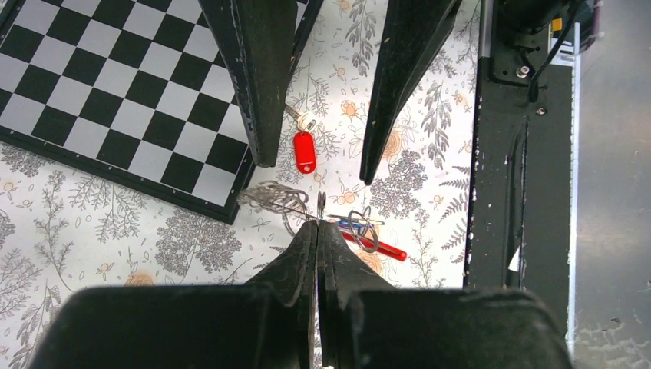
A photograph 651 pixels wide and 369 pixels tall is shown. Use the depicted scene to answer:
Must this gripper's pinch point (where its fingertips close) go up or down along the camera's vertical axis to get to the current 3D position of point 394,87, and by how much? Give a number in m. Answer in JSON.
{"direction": "up", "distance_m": 0.050}

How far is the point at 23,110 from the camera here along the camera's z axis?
0.340 m

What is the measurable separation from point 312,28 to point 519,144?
0.287 metres

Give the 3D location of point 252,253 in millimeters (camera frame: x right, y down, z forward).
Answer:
(-80, 70, 357)

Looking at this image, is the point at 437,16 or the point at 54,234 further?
the point at 54,234

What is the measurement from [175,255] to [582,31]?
1.874ft

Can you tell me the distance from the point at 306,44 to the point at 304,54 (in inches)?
0.57

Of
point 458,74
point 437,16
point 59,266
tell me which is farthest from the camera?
point 458,74

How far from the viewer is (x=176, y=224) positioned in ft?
1.164

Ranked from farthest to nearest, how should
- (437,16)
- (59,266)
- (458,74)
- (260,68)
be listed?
(458,74) → (59,266) → (260,68) → (437,16)

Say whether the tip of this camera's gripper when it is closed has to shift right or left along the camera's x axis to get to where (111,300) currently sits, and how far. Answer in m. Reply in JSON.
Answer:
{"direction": "left", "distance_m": 0.019}

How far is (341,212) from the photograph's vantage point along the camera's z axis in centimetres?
37.1

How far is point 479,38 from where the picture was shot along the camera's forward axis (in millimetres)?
419

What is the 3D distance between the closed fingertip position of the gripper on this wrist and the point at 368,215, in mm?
228

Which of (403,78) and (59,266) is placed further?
(59,266)

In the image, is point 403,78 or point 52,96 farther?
point 52,96

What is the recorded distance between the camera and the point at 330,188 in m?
0.373

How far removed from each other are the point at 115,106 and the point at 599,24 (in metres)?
0.595

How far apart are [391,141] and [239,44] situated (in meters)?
0.300

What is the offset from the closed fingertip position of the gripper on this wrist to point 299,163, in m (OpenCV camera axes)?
(-0.029, -0.046, 0.222)

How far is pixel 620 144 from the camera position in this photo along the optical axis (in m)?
0.404

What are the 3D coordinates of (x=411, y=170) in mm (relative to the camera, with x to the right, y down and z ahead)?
(98, -21, 383)

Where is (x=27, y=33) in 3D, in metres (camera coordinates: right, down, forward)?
(-0.322, -0.166, 0.352)

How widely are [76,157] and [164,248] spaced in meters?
0.129

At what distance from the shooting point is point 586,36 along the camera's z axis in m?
0.423

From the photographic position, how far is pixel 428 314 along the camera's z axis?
0.032 m

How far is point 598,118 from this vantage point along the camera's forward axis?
0.408 m
